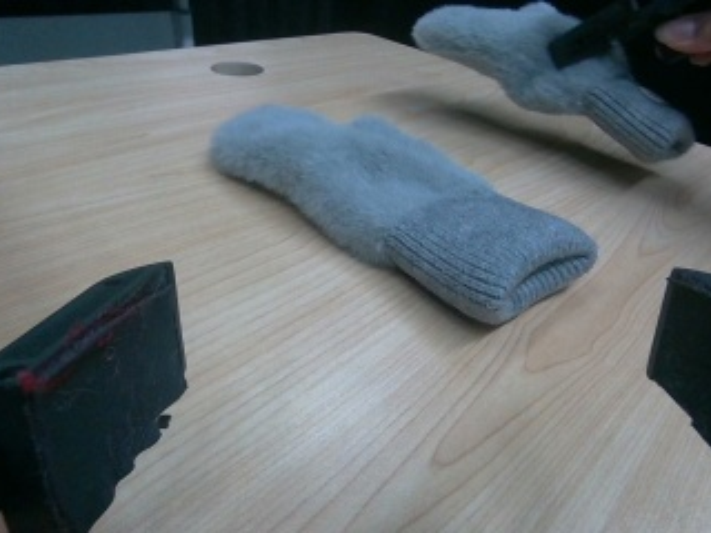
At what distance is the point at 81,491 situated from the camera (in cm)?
6.2

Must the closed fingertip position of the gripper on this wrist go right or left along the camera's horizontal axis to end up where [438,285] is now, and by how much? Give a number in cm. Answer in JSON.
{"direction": "right", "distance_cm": 2.2}

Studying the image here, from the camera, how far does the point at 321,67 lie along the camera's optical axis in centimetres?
50.9

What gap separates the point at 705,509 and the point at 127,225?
26.1 cm

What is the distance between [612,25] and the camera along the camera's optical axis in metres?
0.298

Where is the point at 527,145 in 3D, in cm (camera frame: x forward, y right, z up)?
(38.2, 13.8, 9.7)

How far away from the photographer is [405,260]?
0.705 ft

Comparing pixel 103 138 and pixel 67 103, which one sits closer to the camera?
pixel 103 138

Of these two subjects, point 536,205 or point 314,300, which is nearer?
point 314,300

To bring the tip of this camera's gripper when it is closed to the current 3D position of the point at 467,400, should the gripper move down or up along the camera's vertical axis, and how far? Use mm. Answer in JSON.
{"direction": "down", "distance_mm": 41}

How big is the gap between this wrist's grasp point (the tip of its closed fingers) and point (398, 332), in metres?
0.087

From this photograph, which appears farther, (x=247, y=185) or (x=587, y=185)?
(x=587, y=185)

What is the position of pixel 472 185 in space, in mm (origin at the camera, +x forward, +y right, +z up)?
(259, 63, 44)

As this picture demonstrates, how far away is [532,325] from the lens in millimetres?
207

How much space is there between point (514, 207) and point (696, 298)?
15.2 centimetres

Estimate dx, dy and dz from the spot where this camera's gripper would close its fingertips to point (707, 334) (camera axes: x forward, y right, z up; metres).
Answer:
(-0.037, 0.044, -0.004)

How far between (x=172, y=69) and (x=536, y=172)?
0.344m

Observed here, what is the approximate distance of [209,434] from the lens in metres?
0.153

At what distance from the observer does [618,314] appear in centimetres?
21.7

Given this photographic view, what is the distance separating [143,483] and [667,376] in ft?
0.445

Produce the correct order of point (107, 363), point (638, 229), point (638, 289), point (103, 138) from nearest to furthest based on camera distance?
point (107, 363)
point (638, 289)
point (638, 229)
point (103, 138)

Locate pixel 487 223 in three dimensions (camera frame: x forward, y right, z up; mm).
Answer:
(212, 59, 19)

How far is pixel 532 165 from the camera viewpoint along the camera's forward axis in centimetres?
34.9

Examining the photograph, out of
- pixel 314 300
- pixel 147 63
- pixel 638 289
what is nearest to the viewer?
pixel 314 300

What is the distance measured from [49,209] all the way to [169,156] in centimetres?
8.2

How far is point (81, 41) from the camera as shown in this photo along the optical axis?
110.6 centimetres

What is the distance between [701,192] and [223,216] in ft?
1.077
